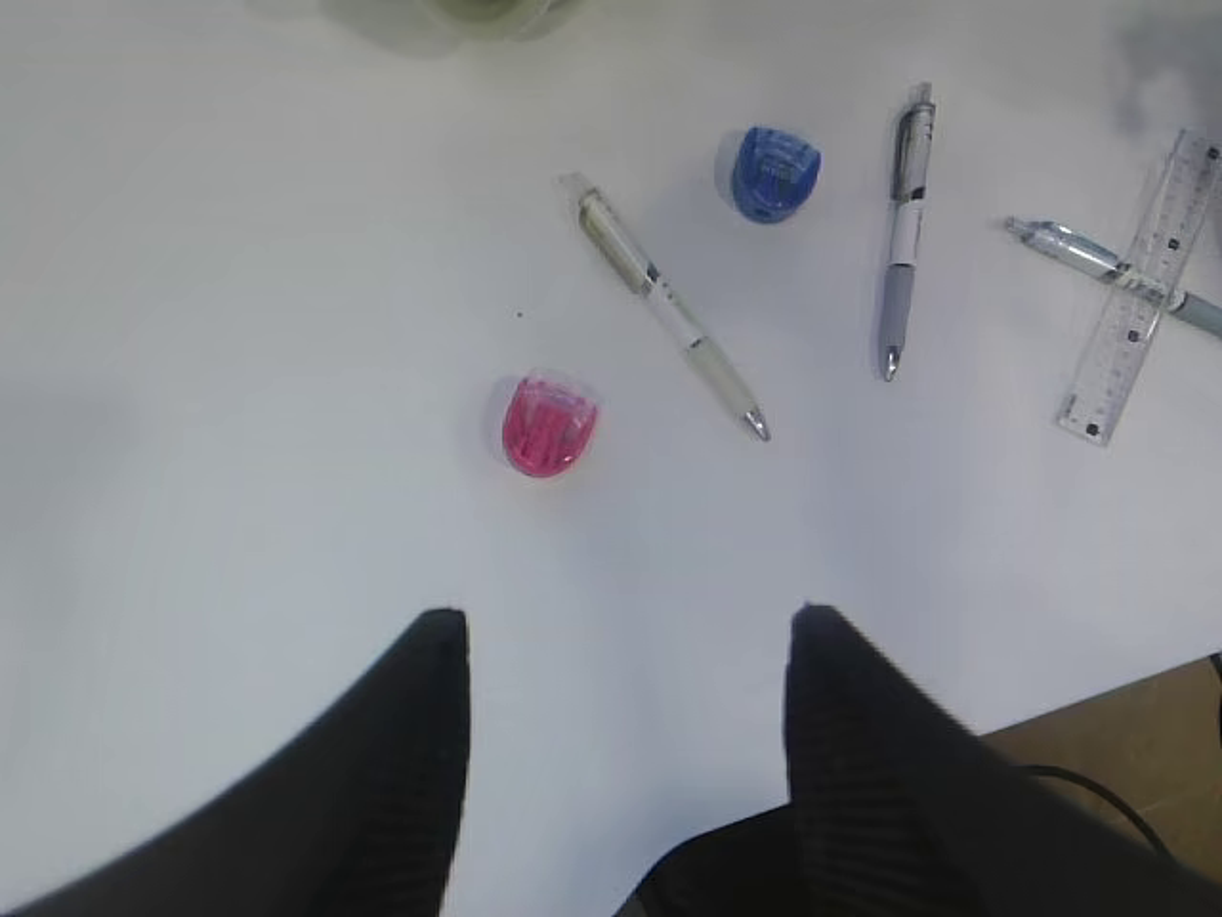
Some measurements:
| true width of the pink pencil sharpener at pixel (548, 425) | 3.7 cm |
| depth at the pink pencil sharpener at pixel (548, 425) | 39.8 cm |
